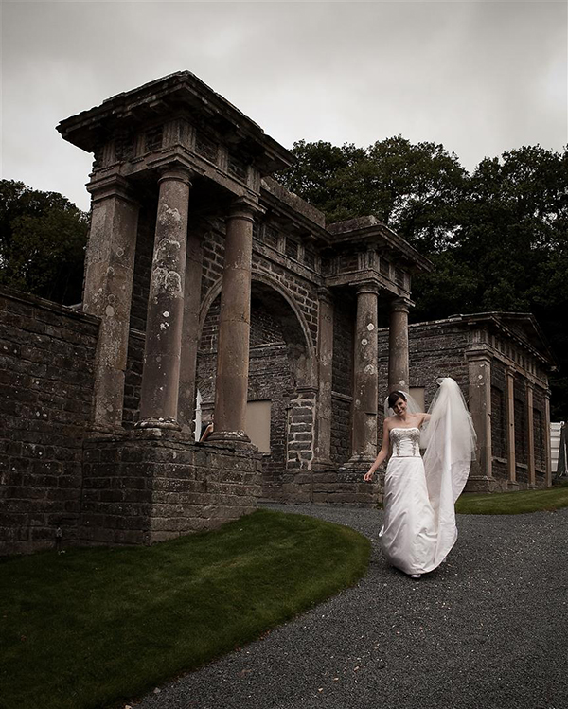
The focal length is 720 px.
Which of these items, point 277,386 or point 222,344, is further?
point 277,386

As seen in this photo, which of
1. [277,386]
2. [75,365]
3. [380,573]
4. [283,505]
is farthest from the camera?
[277,386]

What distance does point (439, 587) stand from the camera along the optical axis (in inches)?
289

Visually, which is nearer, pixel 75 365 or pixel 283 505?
pixel 75 365

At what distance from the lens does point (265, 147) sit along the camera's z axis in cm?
1168

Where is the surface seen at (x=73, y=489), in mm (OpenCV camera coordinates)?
(-2806, 1803, 9641)

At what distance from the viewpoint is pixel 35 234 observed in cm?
3031

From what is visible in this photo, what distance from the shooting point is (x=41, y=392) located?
938cm

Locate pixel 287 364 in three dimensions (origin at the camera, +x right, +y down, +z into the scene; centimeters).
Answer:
(10, 30, 2091)

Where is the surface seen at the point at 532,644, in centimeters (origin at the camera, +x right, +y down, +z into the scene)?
(190, 222, 554)

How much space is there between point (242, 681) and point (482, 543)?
5247 mm

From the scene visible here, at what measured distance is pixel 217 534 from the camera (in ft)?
31.0

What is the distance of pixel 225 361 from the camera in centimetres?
1121

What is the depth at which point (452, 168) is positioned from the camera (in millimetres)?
34344

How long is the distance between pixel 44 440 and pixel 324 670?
546 centimetres

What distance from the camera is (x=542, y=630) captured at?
5875 mm

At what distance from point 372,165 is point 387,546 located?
28139 mm

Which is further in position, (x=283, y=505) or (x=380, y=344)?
(x=380, y=344)

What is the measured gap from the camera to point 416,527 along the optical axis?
25.1ft

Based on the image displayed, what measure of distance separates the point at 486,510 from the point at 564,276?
64.7 ft

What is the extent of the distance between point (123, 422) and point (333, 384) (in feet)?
23.7

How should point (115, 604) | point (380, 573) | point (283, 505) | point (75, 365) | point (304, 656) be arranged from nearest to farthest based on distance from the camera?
1. point (304, 656)
2. point (115, 604)
3. point (380, 573)
4. point (75, 365)
5. point (283, 505)

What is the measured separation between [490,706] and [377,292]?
12.9 meters
